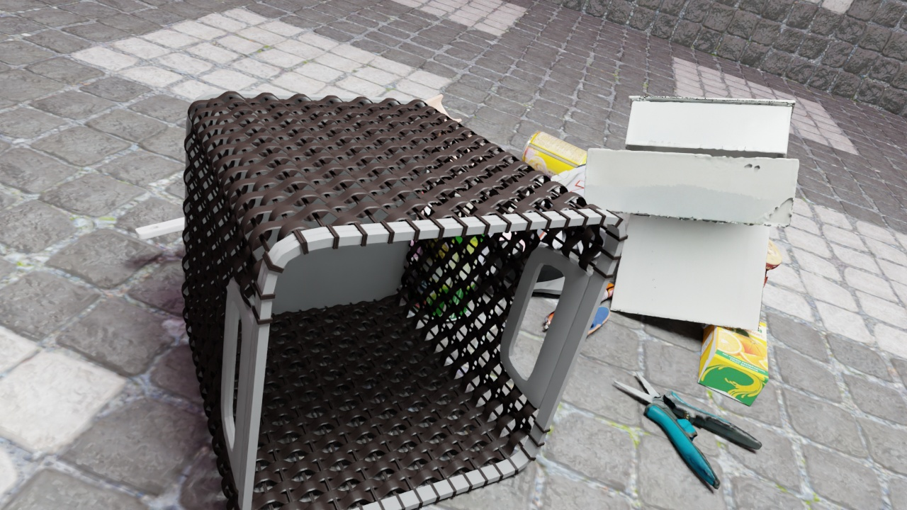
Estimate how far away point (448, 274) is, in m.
0.64
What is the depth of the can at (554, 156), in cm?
104.4
